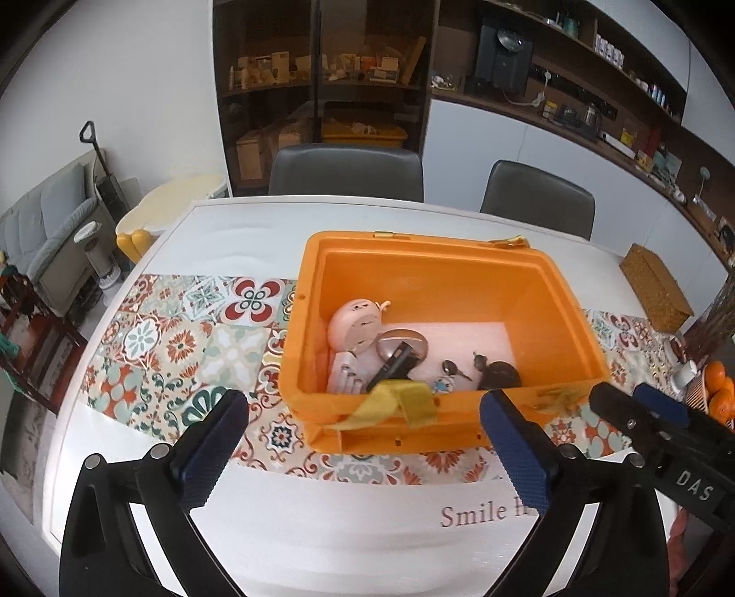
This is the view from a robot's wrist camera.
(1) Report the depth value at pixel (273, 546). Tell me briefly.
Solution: 20.5 centimetres.
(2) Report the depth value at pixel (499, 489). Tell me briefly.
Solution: 25.2 centimetres.
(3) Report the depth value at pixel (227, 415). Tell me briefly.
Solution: 8.9 centimetres.
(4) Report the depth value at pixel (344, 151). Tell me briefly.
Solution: 59.9 centimetres.
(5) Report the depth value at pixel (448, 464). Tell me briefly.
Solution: 27.5 centimetres.
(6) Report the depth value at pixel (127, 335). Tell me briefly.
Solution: 35.2 centimetres.
